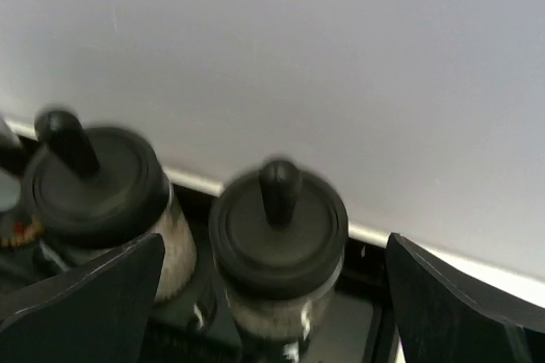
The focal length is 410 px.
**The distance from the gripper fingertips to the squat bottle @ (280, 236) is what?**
1.0 inches

